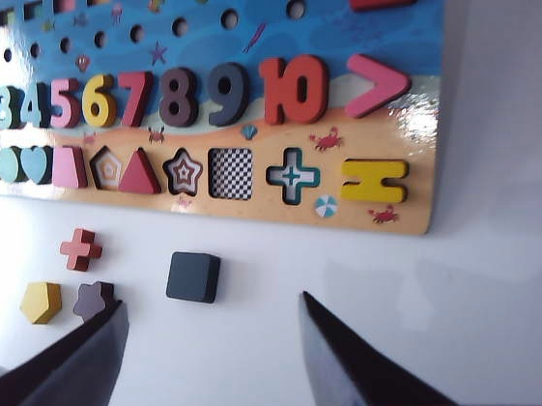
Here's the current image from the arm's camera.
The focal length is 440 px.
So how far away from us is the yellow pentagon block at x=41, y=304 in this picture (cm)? about 35.6 cm
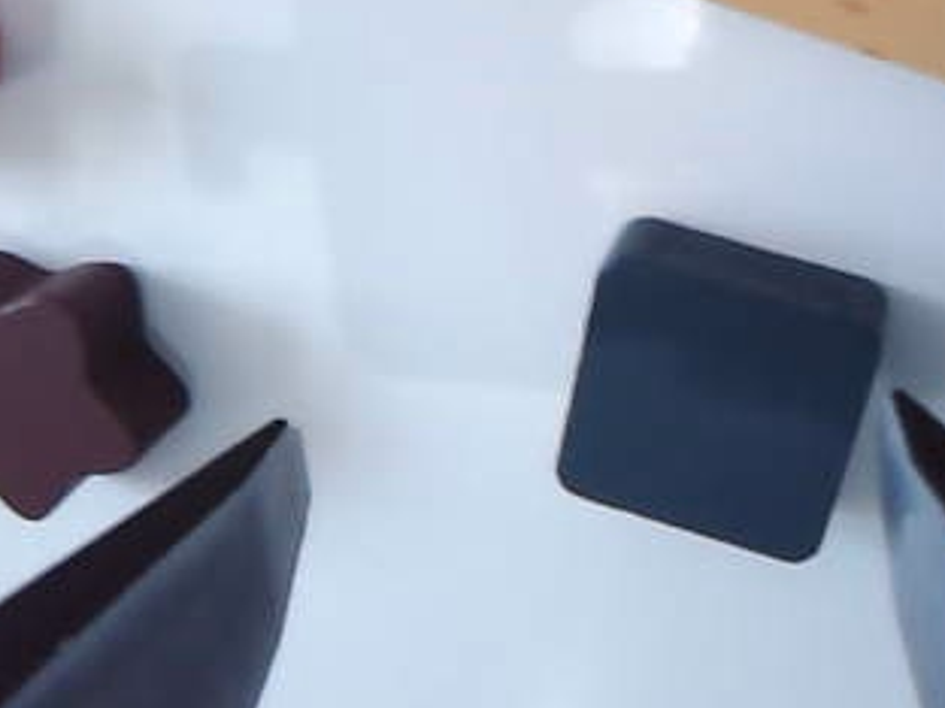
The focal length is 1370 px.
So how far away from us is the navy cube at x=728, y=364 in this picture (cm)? about 15.1 cm
